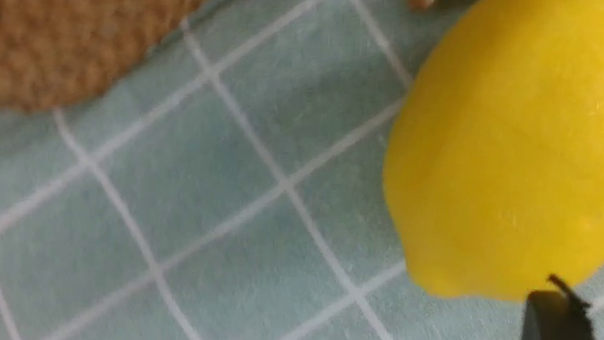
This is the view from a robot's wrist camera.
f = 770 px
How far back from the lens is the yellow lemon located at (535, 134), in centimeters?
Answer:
15.7
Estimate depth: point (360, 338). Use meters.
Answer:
0.222
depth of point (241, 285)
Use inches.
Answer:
9.0
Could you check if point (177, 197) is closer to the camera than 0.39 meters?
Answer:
Yes.
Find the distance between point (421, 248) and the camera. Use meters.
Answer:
0.180
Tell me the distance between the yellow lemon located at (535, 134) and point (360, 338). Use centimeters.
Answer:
9.1
